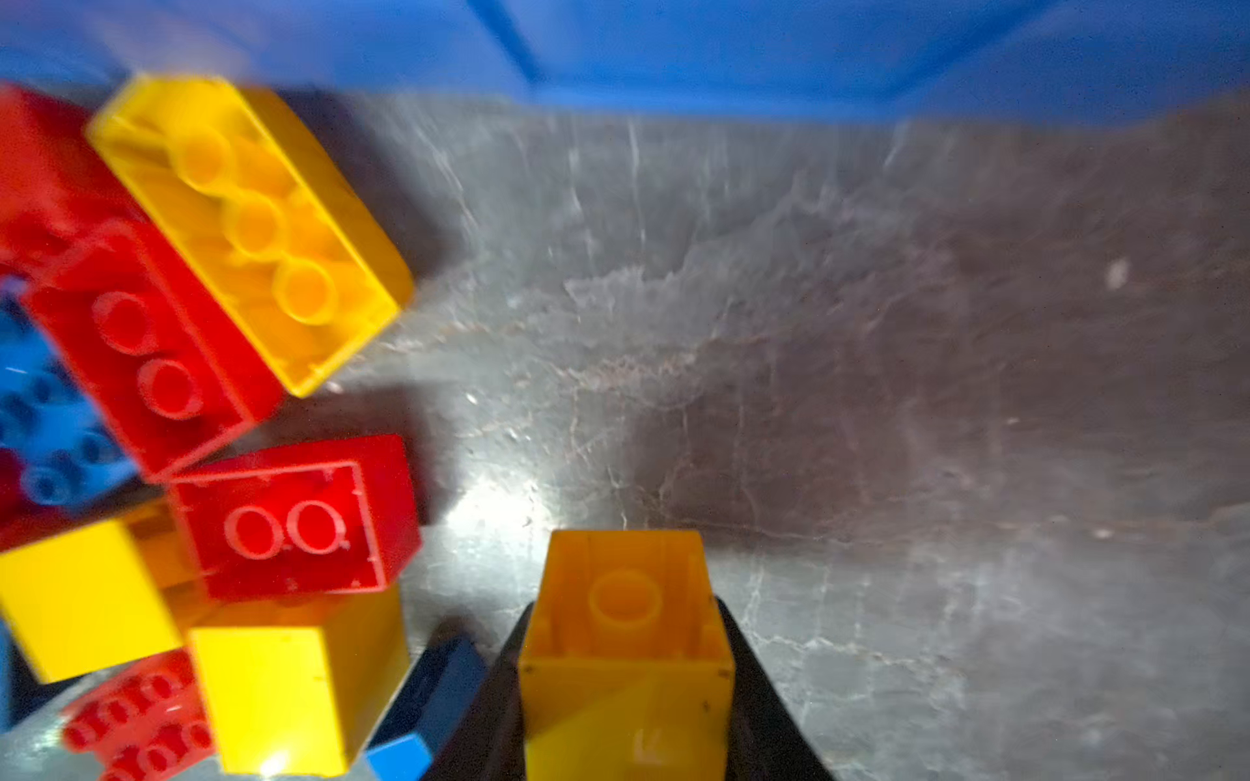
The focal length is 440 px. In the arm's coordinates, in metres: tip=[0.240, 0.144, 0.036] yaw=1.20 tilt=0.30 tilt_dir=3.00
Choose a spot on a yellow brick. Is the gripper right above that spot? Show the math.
Yellow brick: at (301, 665)
Where the gripper would land: (620, 632)
Gap right in the image ≈ -0.075 m
Gap up in the image ≈ -0.012 m
Image right, in the arm's axes = (cos(yaw), sin(yaw)) = (cos(1.20), sin(1.20)) = (0.362, 0.932)
Image up, in the arm's axes = (-sin(yaw), cos(yaw)) = (-0.932, 0.362)
Move = gap right · image right + gap up · image up = -0.075 · (0.362, 0.932) + (-0.012) · (-0.932, 0.362) = (-0.016, -0.074) m
New position = tip + move = (0.240, 0.144) + (-0.016, -0.074) = (0.224, 0.070) m
Distance to move = √((-0.016)² + (-0.074)²) = 0.076 m
Lined up (within 0.02 m)? 0.076 ≥ 0.02, so no
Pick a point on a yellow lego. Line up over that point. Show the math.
Yellow lego: at (627, 660)
Where the gripper would land: (620, 632)
Gap right in the image ≈ 0.003 m
Gap up in the image ≈ 0.013 m, ignoring height (the point only appears below the landing spot because of the viewpoint)
Image right, in the arm's axes = (cos(yaw), sin(yaw)) = (cos(1.20), sin(1.20)) = (0.362, 0.932)
Image up, in the arm's axes = (-sin(yaw), cos(yaw)) = (-0.932, 0.362)
Move = gap right · image right + gap up · image up = 0.003 · (0.362, 0.932) + 0.013 · (-0.932, 0.362) = (-0.011, 0.008) m
New position = tip + move = (0.240, 0.144) + (-0.011, 0.008) = (0.229, 0.152) m
Distance to move = √((-0.011)² + 0.008²) = 0.014 m
Lined up before the move (within 0.02 m)? 0.014 < 0.02, so yes
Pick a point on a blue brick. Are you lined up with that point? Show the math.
Blue brick: at (449, 671)
Where the gripper would land: (620, 632)
Gap right in the image ≈ -0.049 m
Gap up in the image ≈ -0.029 m
Image right, in the arm's axes = (cos(yaw), sin(yaw)) = (cos(1.20), sin(1.20)) = (0.362, 0.932)
Image up, in the arm's axes = (-sin(yaw), cos(yaw)) = (-0.932, 0.362)
Move = gap right · image right + gap up · image up = -0.049 · (0.362, 0.932) + (-0.029) · (-0.932, 0.362) = (0.009, -0.056) m
New position = tip + move = (0.240, 0.144) + (0.009, -0.056) = (0.249, 0.088) m
Distance to move = √(0.009² + (-0.056)²) = 0.057 m
Lined up (within 0.02 m)? 0.057 ≥ 0.02, so no
